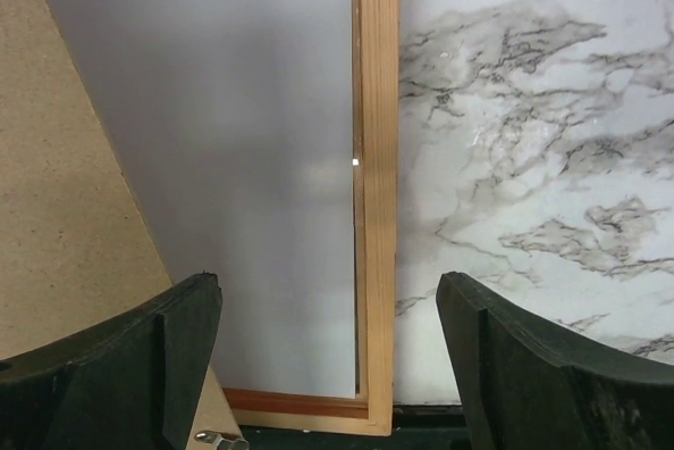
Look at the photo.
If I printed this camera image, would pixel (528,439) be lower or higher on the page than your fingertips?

lower

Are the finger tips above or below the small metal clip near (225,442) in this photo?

above

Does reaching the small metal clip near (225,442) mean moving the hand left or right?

left

